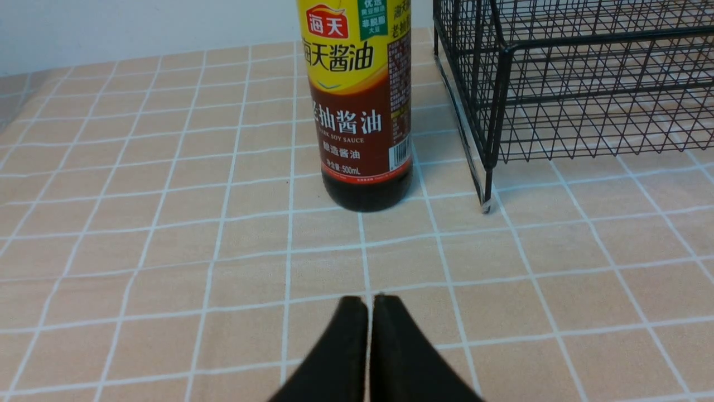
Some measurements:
### Next: the point at (293,168) or the point at (149,78), which is closer to the camera?
The point at (293,168).

### Report the depth value at the point at (677,166). Give it in m.
~0.373 meters.

### Tell me the distance from the camera to the point at (102,332). Give it in m.
~0.292 meters.

### How far from the camera would you say the point at (34,61) is, in m?
~0.549 meters.

### Is the point at (394,53) less than 0.5 meters from the camera?
Yes.

